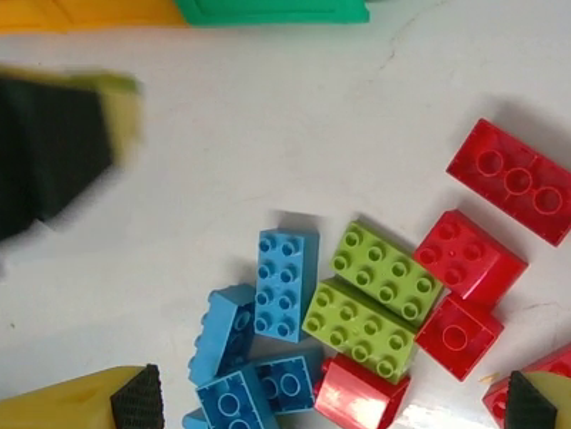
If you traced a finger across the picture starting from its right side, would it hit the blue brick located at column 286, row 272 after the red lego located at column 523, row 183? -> yes
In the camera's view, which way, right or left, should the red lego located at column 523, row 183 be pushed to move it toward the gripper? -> left
